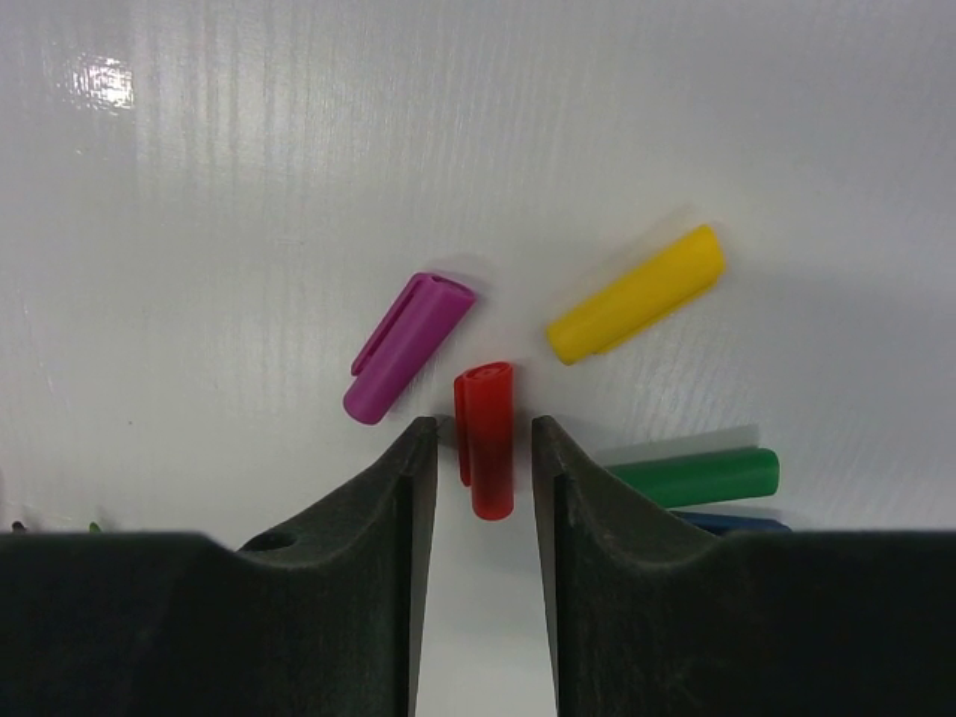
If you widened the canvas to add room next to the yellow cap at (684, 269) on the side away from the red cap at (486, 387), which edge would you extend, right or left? right
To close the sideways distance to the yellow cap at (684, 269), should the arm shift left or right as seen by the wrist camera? right
